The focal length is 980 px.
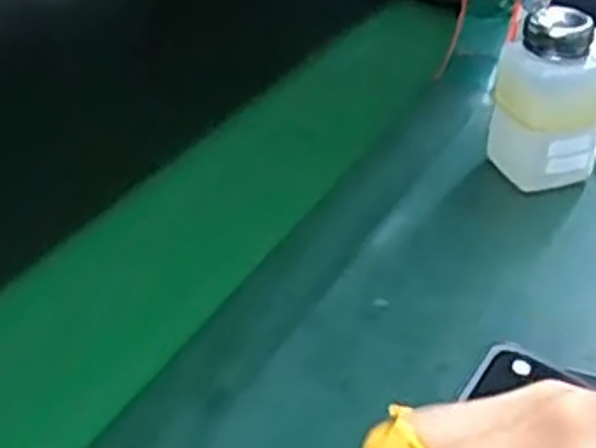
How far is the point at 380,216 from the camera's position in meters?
0.56

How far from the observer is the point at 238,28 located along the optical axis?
1.28m

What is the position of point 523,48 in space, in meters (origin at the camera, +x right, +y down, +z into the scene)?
(0.126, -0.099, 0.538)

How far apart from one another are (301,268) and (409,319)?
0.07 metres

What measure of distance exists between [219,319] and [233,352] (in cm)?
3.0

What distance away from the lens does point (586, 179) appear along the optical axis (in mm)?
572

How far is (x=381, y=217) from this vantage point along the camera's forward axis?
555 millimetres

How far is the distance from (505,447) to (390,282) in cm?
25.4

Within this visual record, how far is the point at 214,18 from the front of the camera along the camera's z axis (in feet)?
4.15

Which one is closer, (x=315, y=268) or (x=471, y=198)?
(x=315, y=268)

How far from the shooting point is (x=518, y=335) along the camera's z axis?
0.46 meters

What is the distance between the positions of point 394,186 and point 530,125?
0.302 ft

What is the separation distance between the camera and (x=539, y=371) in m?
0.38

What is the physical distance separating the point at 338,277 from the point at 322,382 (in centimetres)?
7.9

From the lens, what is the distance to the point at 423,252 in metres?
0.52

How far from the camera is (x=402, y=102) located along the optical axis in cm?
64.6

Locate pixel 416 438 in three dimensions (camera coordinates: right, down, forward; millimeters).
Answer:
(31, 56, 259)

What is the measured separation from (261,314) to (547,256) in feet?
0.50
